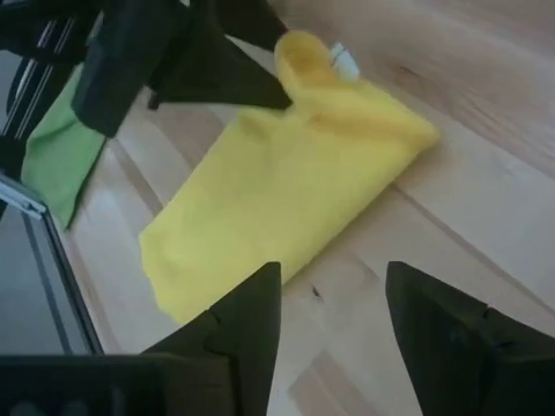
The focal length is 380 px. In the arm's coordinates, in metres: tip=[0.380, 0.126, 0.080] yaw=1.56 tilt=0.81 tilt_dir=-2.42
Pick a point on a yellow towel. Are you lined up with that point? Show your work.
Yellow towel: pixel (298, 165)
Where the gripper would land if lowered straight down: (434, 279)
Error right in the image ~ -0.072 m
Error up in the image ~ 0.069 m
Image right, in the arm's axes = (cos(yaw), sin(yaw)) = (cos(1.56), sin(1.56)) = (0.011, 1.000)
Image up, in the arm's axes = (-sin(yaw), cos(yaw)) = (-1.000, 0.011)
Move = error right * image right + error up * image up = -0.072 * (0.011, 1.000) + 0.069 * (-1.000, 0.011) = (-0.070, -0.071) m
Goal = tip + move = (0.380, 0.126) + (-0.070, -0.071) = (0.310, 0.055) m
Distance to move = sqrt((-0.070)**2 + (-0.071)**2) = 0.100 m
Lined up (within 0.02 m)? 0.100 >= 0.02, so no
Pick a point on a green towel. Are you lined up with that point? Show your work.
Green towel: pixel (64, 145)
Where the gripper would land if lowered straight down: (434, 279)
Error right in the image ~ -0.411 m
Error up in the image ~ 0.161 m
Image right, in the arm's axes = (cos(yaw), sin(yaw)) = (cos(1.56), sin(1.56)) = (0.011, 1.000)
Image up, in the arm's axes = (-sin(yaw), cos(yaw)) = (-1.000, 0.011)
Move = error right * image right + error up * image up = -0.411 * (0.011, 1.000) + 0.161 * (-1.000, 0.011) = (-0.166, -0.409) m
Goal = tip + move = (0.380, 0.126) + (-0.166, -0.409) = (0.214, -0.283) m
Distance to move = sqrt((-0.166)**2 + (-0.409)**2) = 0.441 m
Lined up (within 0.02 m)? 0.441 >= 0.02, so no
